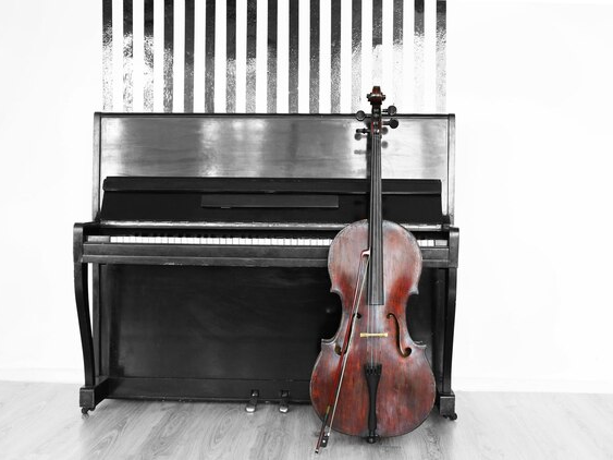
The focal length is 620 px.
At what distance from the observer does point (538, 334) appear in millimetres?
2978

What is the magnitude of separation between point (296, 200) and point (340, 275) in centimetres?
48

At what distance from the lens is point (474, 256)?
2.96m

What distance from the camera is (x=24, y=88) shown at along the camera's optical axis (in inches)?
121

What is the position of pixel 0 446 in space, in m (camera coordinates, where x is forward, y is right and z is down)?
(2.20, -1.07, 0.76)

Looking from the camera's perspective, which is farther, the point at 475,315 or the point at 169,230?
the point at 475,315

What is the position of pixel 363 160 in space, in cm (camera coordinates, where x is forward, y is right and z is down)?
(270, 25, -30)

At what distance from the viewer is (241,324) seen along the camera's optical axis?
2.73 metres

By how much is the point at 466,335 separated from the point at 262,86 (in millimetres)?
1541

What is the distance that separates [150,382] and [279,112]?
134 cm

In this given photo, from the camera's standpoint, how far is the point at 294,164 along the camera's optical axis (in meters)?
2.71

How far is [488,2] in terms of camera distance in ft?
9.65

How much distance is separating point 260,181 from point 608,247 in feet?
5.54

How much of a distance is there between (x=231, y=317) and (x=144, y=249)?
0.55 metres

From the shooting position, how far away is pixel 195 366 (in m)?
2.76

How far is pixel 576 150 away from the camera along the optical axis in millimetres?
2949

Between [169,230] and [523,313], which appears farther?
[523,313]

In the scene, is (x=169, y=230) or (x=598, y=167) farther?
(x=598, y=167)

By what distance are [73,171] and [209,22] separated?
976mm

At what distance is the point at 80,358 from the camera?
307 cm

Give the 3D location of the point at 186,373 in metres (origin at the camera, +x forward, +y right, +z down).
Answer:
(2.76, -0.53, 0.63)
